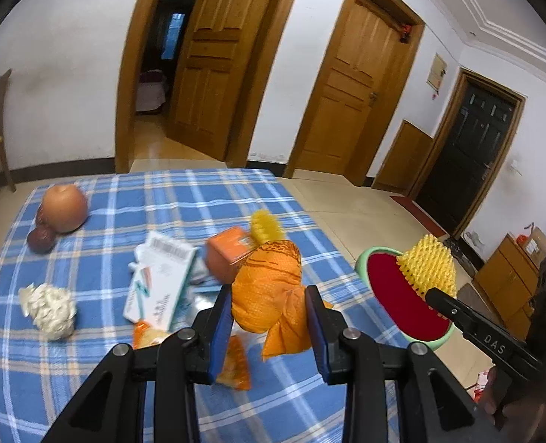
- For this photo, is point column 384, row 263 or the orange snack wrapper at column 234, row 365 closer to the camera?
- The orange snack wrapper at column 234, row 365
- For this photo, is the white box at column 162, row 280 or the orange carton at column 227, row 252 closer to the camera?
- The white box
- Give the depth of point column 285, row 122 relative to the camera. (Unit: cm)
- Roughly 161.5 centimetres
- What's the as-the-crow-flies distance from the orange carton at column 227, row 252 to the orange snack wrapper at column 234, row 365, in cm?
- Roughly 11.1 centimetres
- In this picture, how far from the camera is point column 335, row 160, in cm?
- Roughly 230.3 centimetres
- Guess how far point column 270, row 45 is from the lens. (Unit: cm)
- Roughly 118.2 centimetres
